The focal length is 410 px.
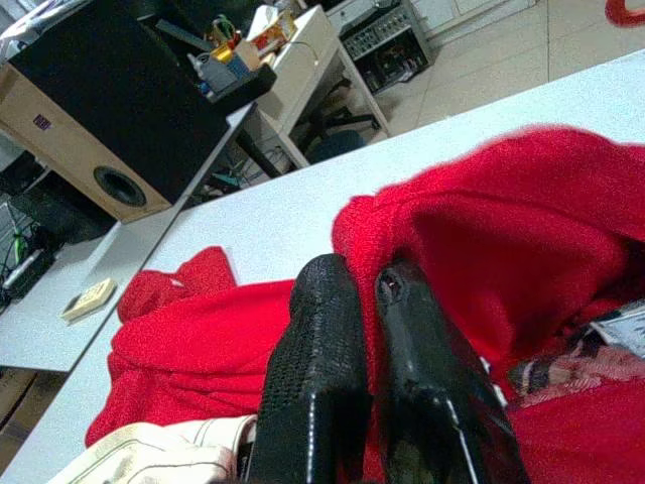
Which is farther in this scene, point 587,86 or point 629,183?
point 587,86

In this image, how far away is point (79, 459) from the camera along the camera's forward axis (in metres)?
0.324

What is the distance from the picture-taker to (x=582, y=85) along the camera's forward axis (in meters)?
0.370

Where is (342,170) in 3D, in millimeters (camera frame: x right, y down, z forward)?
(24, -94, 527)

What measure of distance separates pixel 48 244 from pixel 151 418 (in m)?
1.028

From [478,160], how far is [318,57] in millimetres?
1290

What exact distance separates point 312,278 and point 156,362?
37.7 centimetres

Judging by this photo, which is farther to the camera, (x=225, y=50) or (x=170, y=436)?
(x=225, y=50)

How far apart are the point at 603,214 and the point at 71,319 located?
2.812 feet

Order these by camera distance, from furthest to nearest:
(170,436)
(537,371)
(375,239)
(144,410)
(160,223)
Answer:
(160,223)
(144,410)
(170,436)
(537,371)
(375,239)

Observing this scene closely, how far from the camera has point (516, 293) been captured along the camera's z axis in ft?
0.424

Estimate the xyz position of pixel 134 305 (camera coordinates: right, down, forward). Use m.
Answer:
(-0.241, 0.078, 0.518)

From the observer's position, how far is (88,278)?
86.5 cm

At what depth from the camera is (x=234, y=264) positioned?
53.6cm

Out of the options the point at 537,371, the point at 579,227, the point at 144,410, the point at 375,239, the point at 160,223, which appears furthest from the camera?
the point at 160,223

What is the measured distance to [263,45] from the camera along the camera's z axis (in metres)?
1.217

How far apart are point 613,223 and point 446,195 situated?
0.189 ft

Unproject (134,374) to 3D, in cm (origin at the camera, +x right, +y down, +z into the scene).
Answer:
(-19.5, 13.5, 42.0)

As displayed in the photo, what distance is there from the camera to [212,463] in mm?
251

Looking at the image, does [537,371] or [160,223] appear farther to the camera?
[160,223]

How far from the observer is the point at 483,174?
0.313 ft

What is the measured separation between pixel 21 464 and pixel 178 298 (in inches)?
11.61

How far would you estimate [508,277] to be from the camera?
12.0 centimetres
